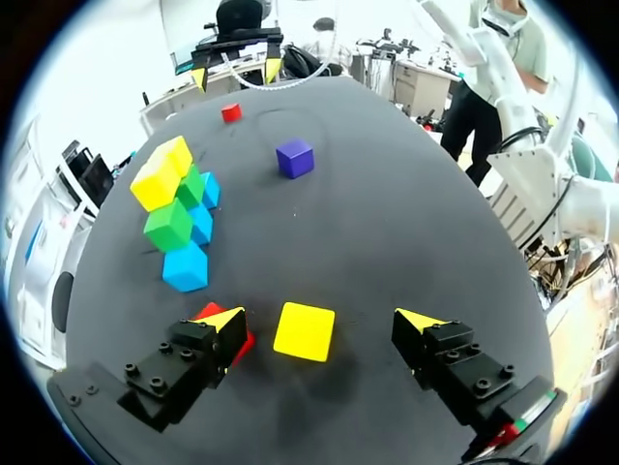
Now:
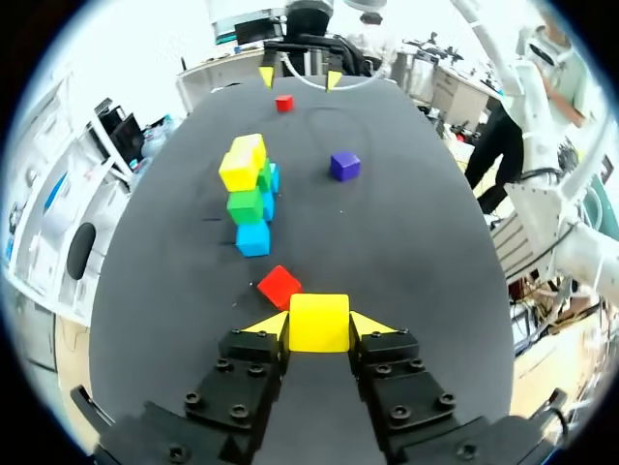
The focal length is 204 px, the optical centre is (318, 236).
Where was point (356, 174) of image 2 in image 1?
[311, 168]
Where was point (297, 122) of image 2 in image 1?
[243, 128]
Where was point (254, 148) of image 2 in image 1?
[171, 153]
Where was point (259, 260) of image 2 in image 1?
[197, 294]
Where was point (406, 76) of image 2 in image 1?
[365, 77]
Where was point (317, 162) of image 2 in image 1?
[264, 163]
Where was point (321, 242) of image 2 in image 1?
[271, 259]
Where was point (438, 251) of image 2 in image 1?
[435, 241]
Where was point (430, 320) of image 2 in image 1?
hidden
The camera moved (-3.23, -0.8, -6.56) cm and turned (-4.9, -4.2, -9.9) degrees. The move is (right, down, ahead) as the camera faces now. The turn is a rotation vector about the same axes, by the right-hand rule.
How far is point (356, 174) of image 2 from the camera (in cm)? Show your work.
Match in image 1: (311, 168)
Lens distortion: small
Corrected for the turn = (311, 168) rotated by (4.9, 4.2, 9.9) degrees = (340, 149)
Parallax in y = 149 - 174 = -25 px
Pixels from centre = 149 - 236 = -87 px
Depth = (focal length × move down - pixels from centre × move ahead) / parallax = (204 × (-0.8) - (-87) × (-6.56)) / (-25) = (-163.2 - 570.72) / (-25) = -733.92 / (-25) = 29.4 cm
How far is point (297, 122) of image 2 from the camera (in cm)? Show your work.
Match in image 1: (243, 128)
Lens distortion: too large to triangulate
Depth ≈ 37.6 cm
